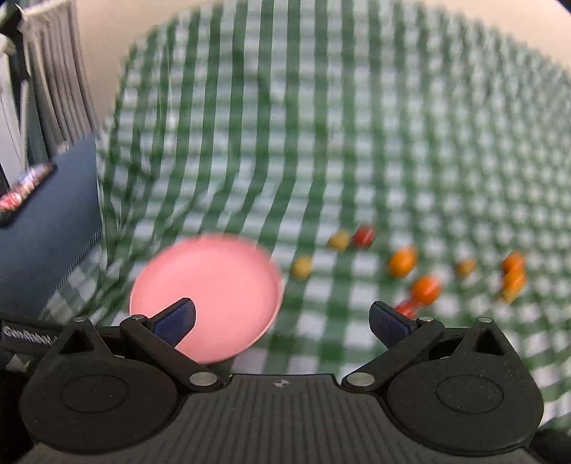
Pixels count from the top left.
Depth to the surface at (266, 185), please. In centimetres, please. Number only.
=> 52.9
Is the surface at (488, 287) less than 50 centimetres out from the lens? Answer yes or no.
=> Yes
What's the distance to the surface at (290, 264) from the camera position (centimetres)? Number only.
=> 38.4
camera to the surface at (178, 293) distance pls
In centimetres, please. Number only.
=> 33.9
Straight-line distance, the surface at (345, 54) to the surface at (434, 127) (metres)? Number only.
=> 0.251
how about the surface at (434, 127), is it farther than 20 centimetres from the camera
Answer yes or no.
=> Yes
